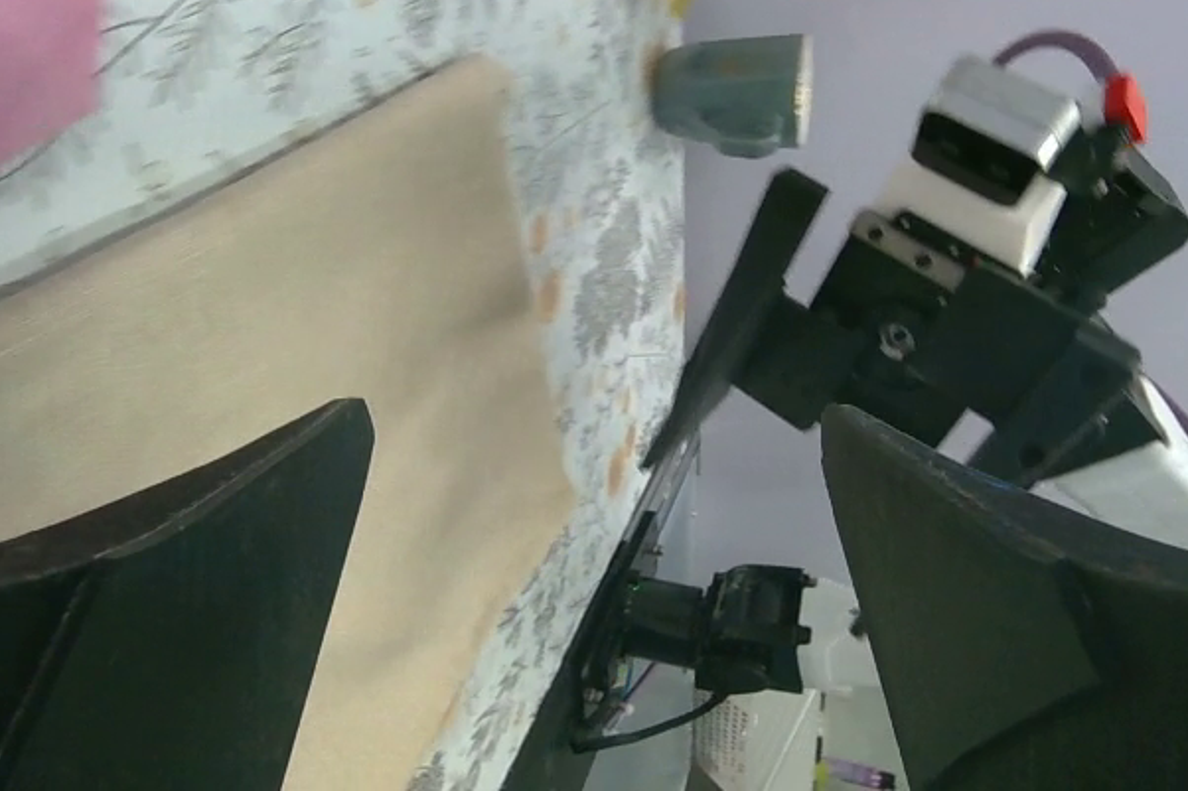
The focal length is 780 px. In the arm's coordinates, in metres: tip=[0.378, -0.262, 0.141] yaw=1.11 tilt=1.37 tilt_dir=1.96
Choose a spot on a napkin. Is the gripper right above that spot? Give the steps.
Napkin: at (281, 377)
Where the gripper would land: (139, 391)
Gap right in the image ≈ 0.046 m
Gap up in the image ≈ -0.003 m
Image right, in the arm's axes = (cos(yaw), sin(yaw)) = (cos(1.11), sin(1.11)) = (0.445, 0.896)
Image up, in the arm's axes = (-sin(yaw), cos(yaw)) = (-0.896, 0.445)
Move = gap right * image right + gap up * image up = 0.046 * (0.445, 0.896) + (-0.003) * (-0.896, 0.445) = (0.023, 0.040) m
Target = tip + move = (0.378, -0.262) + (0.023, 0.040) = (0.401, -0.222) m
Distance to move = sqrt(0.023^2 + 0.040^2) = 0.046 m
Lined up (within 0.02 m)? 0.046 >= 0.02, so no
